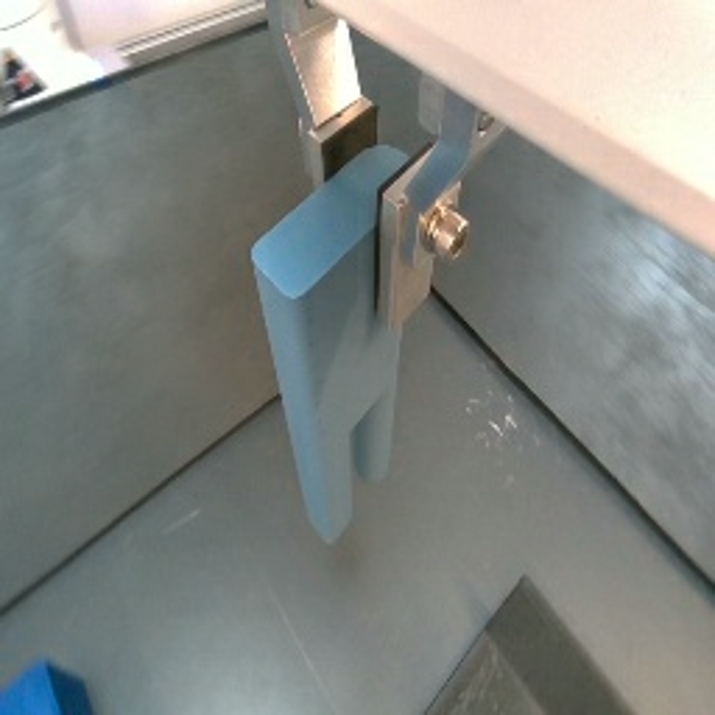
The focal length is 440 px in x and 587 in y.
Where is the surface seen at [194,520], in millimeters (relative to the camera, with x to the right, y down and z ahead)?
(-117, 92, 327)

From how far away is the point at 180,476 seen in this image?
13.49 inches

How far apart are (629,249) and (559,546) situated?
7.47 inches

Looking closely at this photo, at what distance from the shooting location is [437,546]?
1.071 feet

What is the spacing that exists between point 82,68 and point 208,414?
0.327 meters

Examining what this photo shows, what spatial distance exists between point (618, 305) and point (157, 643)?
0.396 m

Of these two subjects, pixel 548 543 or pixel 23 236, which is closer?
pixel 23 236

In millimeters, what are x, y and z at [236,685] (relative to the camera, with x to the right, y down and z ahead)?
(-73, 158, 277)

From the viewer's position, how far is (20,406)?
0.284 metres

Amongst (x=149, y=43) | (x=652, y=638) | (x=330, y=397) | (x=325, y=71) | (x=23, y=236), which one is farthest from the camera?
(x=149, y=43)

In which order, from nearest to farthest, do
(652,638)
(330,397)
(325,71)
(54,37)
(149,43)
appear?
(325,71), (330,397), (652,638), (54,37), (149,43)

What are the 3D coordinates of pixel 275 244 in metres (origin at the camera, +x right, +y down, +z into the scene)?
(-0.022, -0.025, 0.128)

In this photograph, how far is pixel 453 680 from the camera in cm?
27.9

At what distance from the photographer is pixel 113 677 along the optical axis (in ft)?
0.907

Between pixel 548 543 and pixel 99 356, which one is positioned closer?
pixel 99 356

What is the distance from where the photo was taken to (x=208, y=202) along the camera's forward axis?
336mm

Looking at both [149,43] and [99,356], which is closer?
[99,356]

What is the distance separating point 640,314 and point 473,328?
0.444ft

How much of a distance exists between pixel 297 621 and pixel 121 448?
0.157 meters

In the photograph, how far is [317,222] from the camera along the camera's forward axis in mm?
132

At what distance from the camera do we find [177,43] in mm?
736

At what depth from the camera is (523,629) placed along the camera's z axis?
0.917 ft

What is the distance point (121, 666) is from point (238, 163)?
280 millimetres
